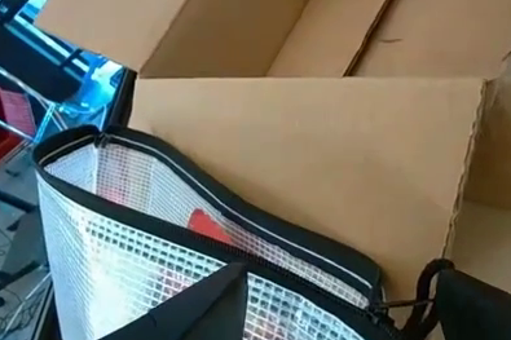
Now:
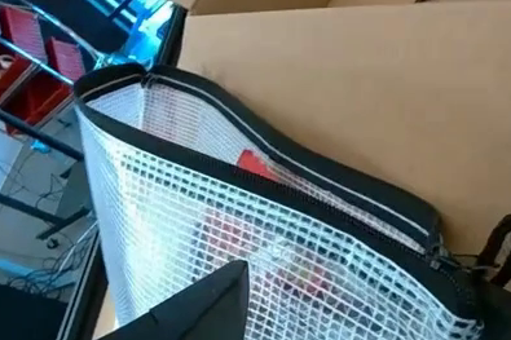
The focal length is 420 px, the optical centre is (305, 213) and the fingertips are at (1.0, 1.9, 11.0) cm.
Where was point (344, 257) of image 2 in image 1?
[294, 315]
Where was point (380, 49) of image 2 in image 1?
[314, 117]
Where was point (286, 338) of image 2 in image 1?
out of view
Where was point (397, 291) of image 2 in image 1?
out of view
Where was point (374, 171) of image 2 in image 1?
[316, 227]
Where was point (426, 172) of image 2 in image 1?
[362, 229]
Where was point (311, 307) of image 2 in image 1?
out of view
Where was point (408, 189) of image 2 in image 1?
[348, 244]
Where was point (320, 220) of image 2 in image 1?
[271, 281]
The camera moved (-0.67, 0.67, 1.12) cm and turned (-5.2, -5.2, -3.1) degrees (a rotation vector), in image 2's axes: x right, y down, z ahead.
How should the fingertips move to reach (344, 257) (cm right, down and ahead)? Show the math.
Same point in image 1: (294, 315)
Lens distortion: small
Corrected for the turn = (294, 315) rotated by (5.2, 5.2, 3.1) degrees = (328, 276)
Disparity in y = 276 - 257 = 19 px
Pixels from centre = 276 - 213 = 63 px
Depth = (focal length · move down - pixels from centre · move ahead) / disparity = (420 · 0.67 - 63 · 1.12) / 19 = (281.4 - 70.56) / 19 = 210.84 / 19 = 11.1 cm
Right of the camera = (x - centre x) · depth / focal length = (344 - 305) · 11.1 / 420 = 1.0 cm
Down from the camera = (y - centre y) · depth / focal length = (257 - 213) · 11.1 / 420 = 1.2 cm
Offset = (right, down, depth) - fingertips = (1.0, 1.2, 11.1) - (1.0, 1.9, 11.0) = (0.0, -0.7, 0.1) cm
If I closed now, would that point be between the fingertips? yes
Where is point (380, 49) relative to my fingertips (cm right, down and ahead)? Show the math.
Same point in image 1: (314, 117)
Lens distortion: small
Corrected for the turn = (314, 117) rotated by (5.2, 5.2, 3.1) degrees = (359, 77)
Disparity in y = 77 - 49 = 28 px
Pixels from centre = 77 - 213 = -136 px
Depth = (focal length · move down - pixels from centre · move ahead) / disparity = (420 · 0.67 - (-136) · 1.12) / 28 = (281.4 - (-152.32)) / 28 = 433.72 / 28 = 15.5 cm
Right of the camera = (x - centre x) · depth / focal length = (380 - 305) · 15.5 / 420 = 2.8 cm
Down from the camera = (y - centre y) · depth / focal length = (49 - 213) · 15.5 / 420 = -6.1 cm
Offset = (right, down, depth) - fingertips = (2.8, -6.1, 15.5) - (1.0, 1.9, 11.0) = (1.8, -8.0, 4.5) cm
If I closed now, would that point be between the fingertips? no
